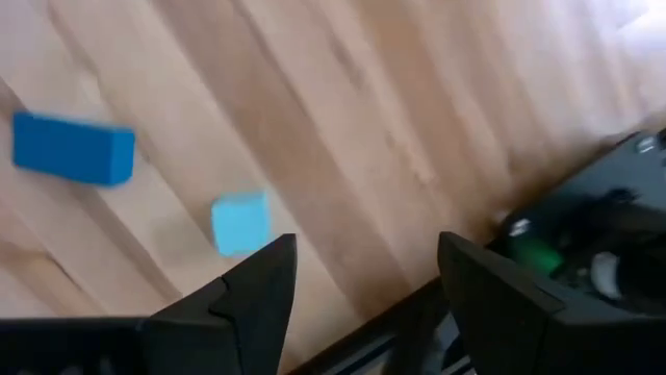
Question: From the camera's point of view, is the point at (522, 130) more than 5 in away?
[A] No
[B] Yes
Answer: [B]

Question: What distance separates the point at (321, 116) from the camera?
[A] 5.2 in
[B] 8.4 in
Answer: [B]

Question: Can you estimate how far the point at (183, 65) is from the point at (321, 116)?
[A] 5.9 in
[B] 10.4 in
[C] 3.3 in
[D] 1.9 in
Answer: [C]

Question: How far is the point at (299, 324) from where the picture was taken?
[A] 9.4 in
[B] 13.8 in
Answer: [A]

Question: Tell me how far into the scene the point at (343, 203) sits, measured from the camera.
[A] 8.9 in
[B] 13.1 in
Answer: [A]

Question: How much is the distance from the point at (273, 266) to the point at (522, 130)?
[A] 8.8 in
[B] 26.2 in
[C] 45.3 in
[D] 15.2 in
Answer: [A]

Question: What depth does the camera see the point at (183, 65) at?
[A] 16.4 in
[B] 7.6 in
Answer: [B]

